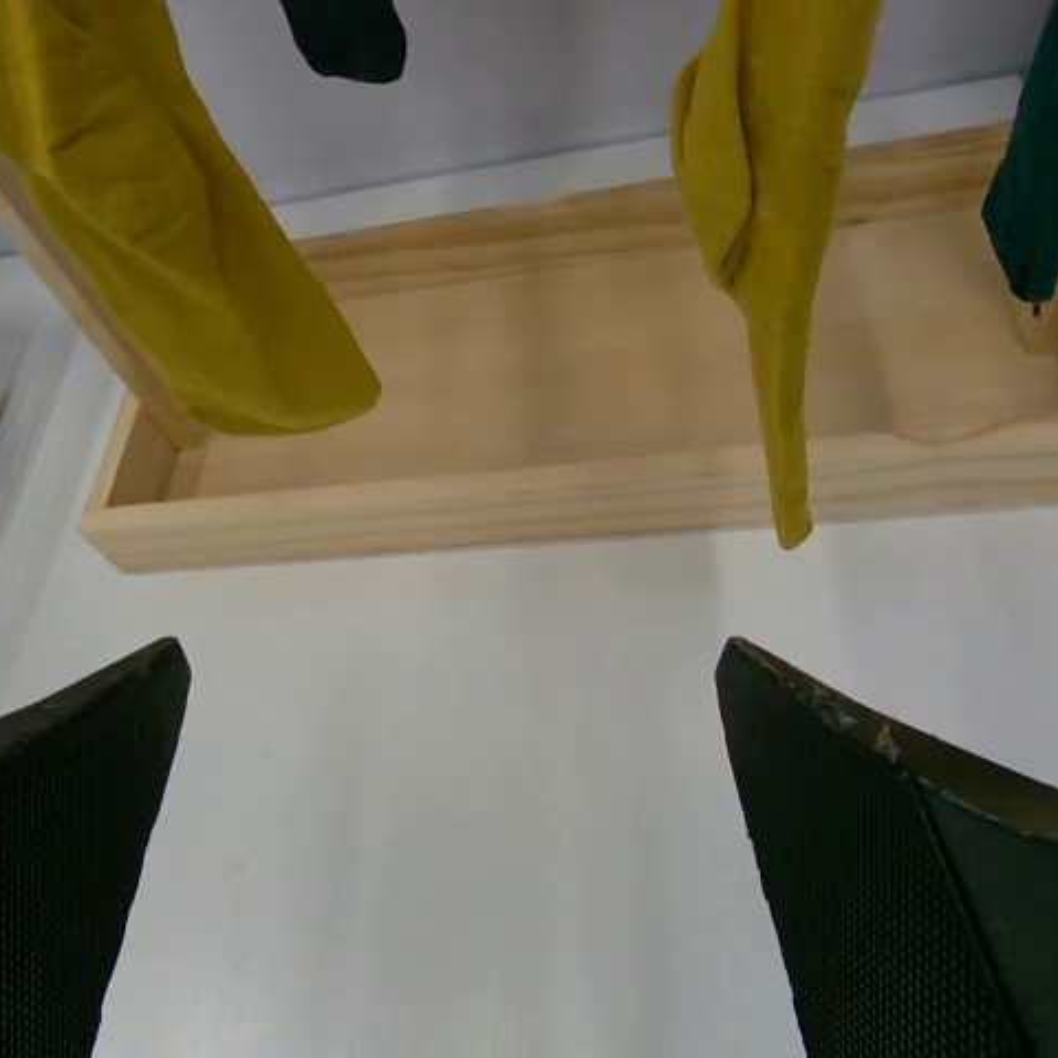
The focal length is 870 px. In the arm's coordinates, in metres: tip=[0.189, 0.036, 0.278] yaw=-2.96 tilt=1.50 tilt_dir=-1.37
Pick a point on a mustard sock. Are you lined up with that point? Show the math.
Mustard sock: at (76, 87)
Going straight down, the gripper lands at: (611, 945)
Offset right in the picture: about -0.082 m
Offset up in the picture: about 0.136 m
Picture right, in the arm's axes = (cos(yaw), sin(yaw)) = (cos(-2.96), sin(-2.96)) = (-0.984, -0.181)
Picture up, in the arm's axes = (-sin(yaw), cos(yaw)) = (0.181, -0.984)
Move = offset right * picture right + offset up * picture up = -0.082 * (-0.984, -0.181) + 0.136 * (0.181, -0.984) = (0.105, -0.119) m
Target = tip + move = (0.189, 0.036) + (0.105, -0.119) = (0.294, -0.083) m
Distance to move = sqrt(0.105^2 + (-0.119)^2) = 0.159 m
Lined up (within 0.02 m)? 0.159 >= 0.02, so no
